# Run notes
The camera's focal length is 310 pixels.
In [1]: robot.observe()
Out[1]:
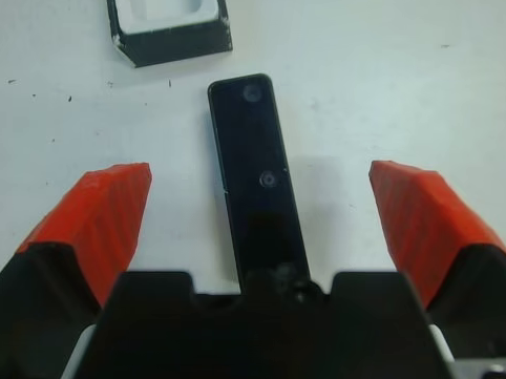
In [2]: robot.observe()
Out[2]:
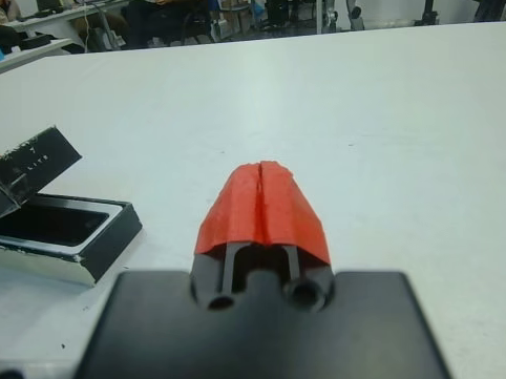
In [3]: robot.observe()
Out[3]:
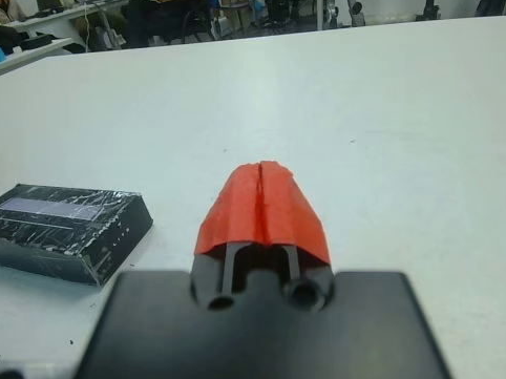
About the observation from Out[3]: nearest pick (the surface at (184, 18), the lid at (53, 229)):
the lid at (53, 229)
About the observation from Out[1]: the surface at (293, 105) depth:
14.6 cm
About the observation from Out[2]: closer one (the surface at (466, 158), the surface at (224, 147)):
the surface at (466, 158)
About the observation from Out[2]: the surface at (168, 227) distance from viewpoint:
20.6 cm
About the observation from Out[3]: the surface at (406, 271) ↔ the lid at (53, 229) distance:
19.5 cm
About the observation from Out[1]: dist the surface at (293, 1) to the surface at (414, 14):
5.7 cm
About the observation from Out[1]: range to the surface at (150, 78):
15.0 cm
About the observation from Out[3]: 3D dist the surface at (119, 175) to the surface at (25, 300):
12.3 cm
